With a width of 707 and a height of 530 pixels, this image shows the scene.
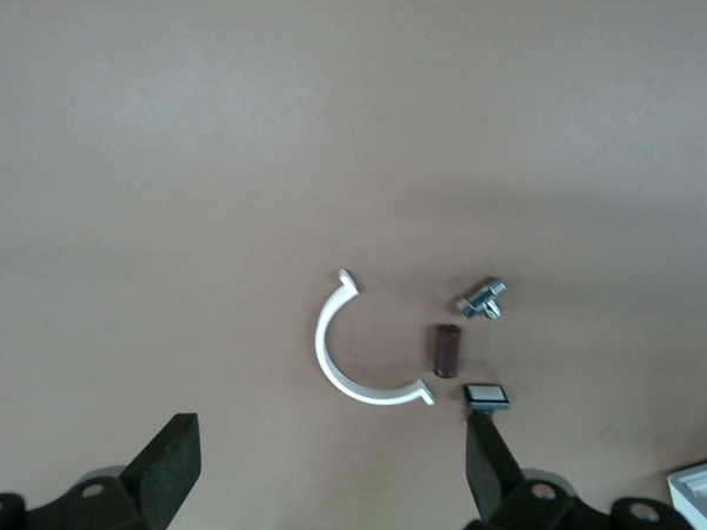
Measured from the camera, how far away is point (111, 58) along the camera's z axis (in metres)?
0.485

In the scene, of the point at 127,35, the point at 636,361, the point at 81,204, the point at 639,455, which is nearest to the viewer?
the point at 127,35

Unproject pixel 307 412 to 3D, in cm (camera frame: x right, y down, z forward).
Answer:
(-5.9, 19.3, 58.9)

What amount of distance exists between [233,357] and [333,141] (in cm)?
29.3

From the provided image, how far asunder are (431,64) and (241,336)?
1.263ft

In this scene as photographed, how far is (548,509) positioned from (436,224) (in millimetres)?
442

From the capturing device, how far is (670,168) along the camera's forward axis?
19.82 inches

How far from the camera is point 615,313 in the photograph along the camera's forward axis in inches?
21.61

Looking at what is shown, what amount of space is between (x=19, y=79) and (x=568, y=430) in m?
0.776

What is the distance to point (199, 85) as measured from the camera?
0.491 metres

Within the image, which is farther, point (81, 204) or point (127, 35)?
point (81, 204)

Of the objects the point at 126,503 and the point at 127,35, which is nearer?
the point at 126,503

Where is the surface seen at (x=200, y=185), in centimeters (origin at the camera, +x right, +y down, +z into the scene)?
(-17.4, -9.1, 51.8)

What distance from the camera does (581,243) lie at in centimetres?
52.7

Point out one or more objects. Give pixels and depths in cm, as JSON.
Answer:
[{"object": "clamp", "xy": [320, 347], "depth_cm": 54.1}]

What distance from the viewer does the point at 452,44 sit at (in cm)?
47.7

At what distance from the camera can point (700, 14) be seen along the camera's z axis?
1.526 ft

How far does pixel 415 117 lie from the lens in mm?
495
